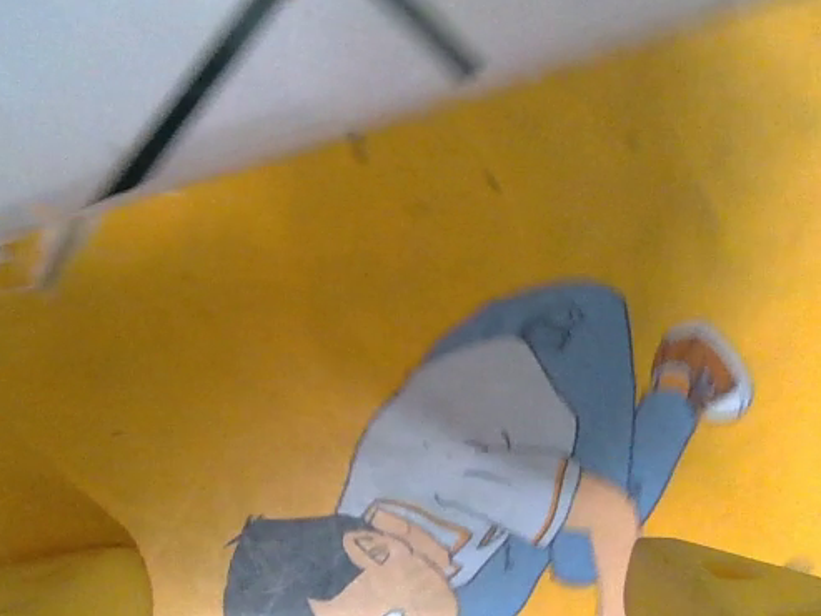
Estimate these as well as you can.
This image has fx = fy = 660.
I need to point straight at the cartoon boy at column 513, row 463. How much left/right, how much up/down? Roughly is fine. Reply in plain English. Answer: About 21 millimeters to the right and 9 millimeters up.
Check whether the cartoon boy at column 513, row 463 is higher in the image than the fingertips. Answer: Yes.
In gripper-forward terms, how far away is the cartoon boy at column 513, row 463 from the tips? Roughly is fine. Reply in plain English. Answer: The cartoon boy at column 513, row 463 is 13 millimeters ahead.
